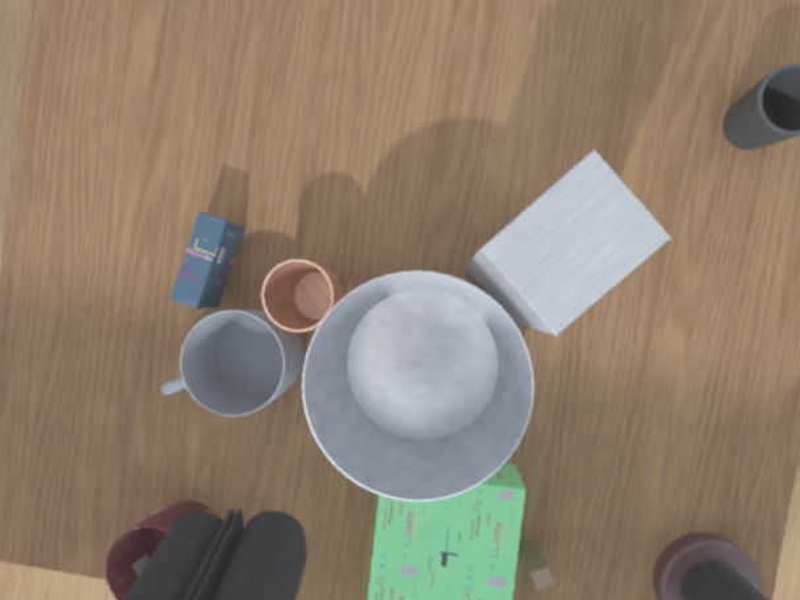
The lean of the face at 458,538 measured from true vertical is 90°.
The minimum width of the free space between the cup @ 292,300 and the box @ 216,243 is 2.3 inches.
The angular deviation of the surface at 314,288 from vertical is 90°.
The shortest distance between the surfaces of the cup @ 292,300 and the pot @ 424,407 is 0.3 inches.
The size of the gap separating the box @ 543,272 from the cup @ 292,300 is 4.3 inches.
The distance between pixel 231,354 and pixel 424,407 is 7.4 inches.
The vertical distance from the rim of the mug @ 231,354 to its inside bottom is 2.8 inches.
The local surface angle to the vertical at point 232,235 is 0°.
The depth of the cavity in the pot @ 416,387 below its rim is 4.9 inches.
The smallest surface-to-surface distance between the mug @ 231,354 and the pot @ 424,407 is 1.2 inches.
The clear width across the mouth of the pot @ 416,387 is 6.2 inches.
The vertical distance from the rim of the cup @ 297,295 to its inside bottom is 2.9 inches.
